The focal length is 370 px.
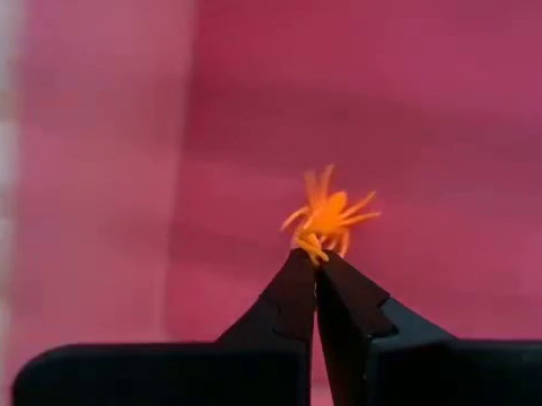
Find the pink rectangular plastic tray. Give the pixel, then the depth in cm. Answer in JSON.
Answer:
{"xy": [503, 134], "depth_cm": 11.8}

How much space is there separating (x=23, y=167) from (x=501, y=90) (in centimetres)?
18.9

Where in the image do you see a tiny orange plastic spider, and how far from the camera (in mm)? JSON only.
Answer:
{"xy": [326, 214], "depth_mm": 132}

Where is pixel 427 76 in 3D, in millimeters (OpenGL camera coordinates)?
(53, 43, -121)

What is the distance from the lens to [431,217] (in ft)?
0.41

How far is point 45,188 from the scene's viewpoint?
0.522 ft

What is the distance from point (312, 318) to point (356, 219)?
7.1cm

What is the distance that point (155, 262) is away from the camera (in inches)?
5.98

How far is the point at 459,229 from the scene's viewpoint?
0.12 m

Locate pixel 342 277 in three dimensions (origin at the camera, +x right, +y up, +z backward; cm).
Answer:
(1.6, -1.7, -8.3)

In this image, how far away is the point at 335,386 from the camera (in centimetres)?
8.1

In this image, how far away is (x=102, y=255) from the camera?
0.516 ft

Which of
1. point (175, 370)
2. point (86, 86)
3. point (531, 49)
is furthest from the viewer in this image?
point (86, 86)

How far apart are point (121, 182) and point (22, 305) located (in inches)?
3.10

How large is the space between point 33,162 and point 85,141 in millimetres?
27

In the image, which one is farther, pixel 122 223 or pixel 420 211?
pixel 122 223

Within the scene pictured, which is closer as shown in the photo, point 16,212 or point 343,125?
point 343,125

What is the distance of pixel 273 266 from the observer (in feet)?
0.46

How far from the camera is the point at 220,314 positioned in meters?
0.15
